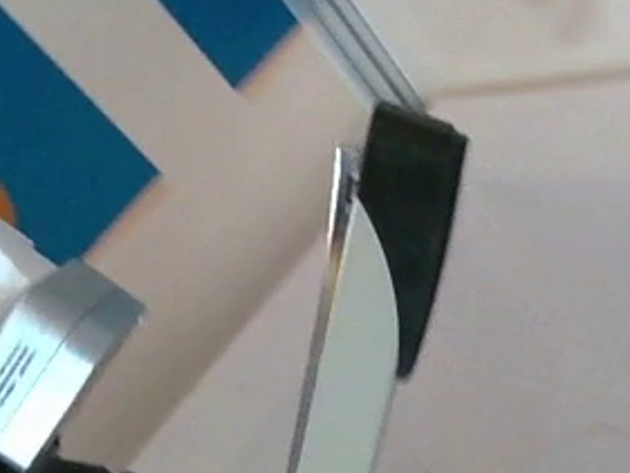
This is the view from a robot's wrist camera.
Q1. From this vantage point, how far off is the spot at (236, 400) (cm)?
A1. ~71.0 centimetres

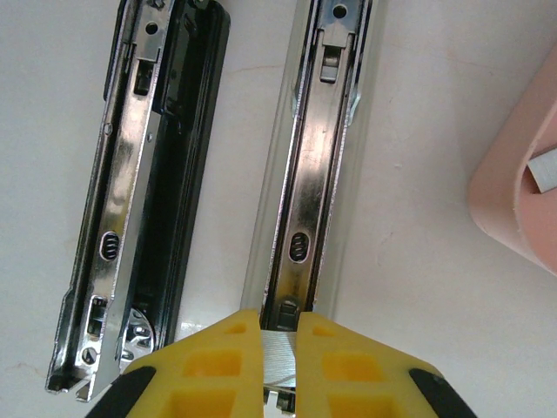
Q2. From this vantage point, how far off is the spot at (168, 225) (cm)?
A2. ~13.0 centimetres

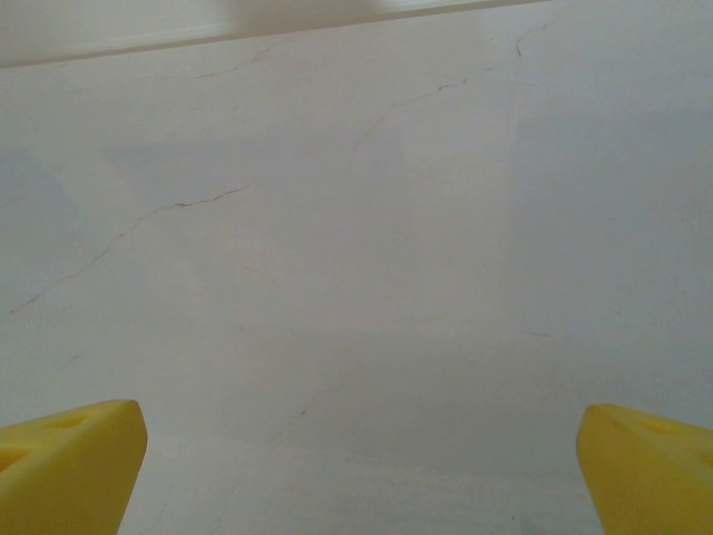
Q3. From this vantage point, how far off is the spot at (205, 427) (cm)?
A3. ~17.6 centimetres

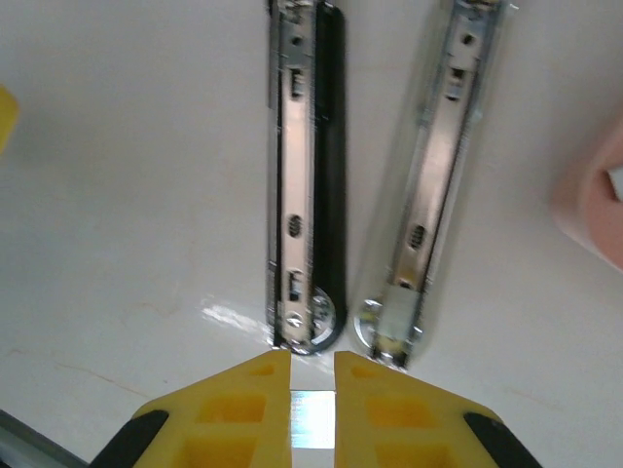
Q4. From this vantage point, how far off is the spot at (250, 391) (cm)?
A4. ~7.1 centimetres

